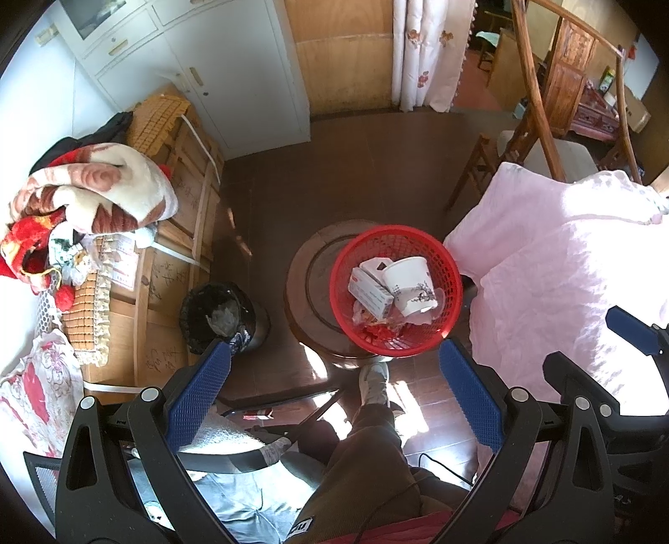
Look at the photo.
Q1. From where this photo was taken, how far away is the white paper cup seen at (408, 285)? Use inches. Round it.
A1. The camera is 15 inches from the white paper cup seen at (408, 285).

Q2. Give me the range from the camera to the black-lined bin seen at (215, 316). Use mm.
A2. The camera is 857 millimeters from the black-lined bin seen at (215, 316).

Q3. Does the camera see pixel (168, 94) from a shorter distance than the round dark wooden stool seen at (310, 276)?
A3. nope

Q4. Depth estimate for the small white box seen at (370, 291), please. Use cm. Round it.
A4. The depth is 42 centimeters.

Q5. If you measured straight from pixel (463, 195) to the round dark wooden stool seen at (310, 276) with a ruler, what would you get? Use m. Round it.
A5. Roughly 0.90 meters.

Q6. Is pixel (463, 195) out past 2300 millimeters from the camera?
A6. nope

